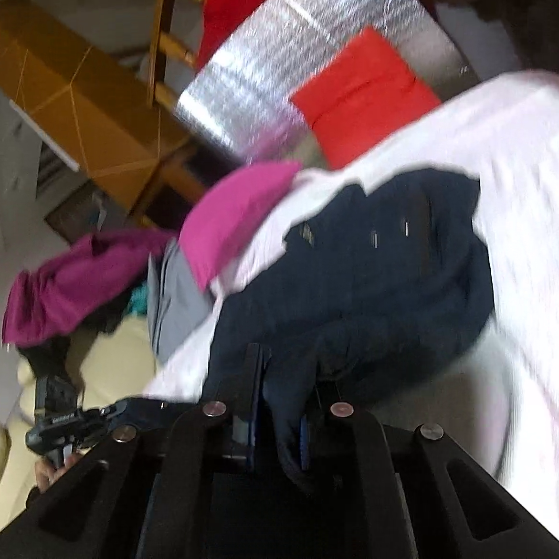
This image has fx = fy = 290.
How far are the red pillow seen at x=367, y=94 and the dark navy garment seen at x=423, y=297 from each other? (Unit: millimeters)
Straight line: 762 mm.

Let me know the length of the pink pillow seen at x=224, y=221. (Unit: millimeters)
It measures roughly 362 mm.

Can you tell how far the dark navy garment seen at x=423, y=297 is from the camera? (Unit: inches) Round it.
8 in from the camera.

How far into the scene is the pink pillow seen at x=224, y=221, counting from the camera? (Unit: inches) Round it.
30 in from the camera.

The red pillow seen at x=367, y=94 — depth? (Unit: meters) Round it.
Roughly 0.72 m from the viewpoint.

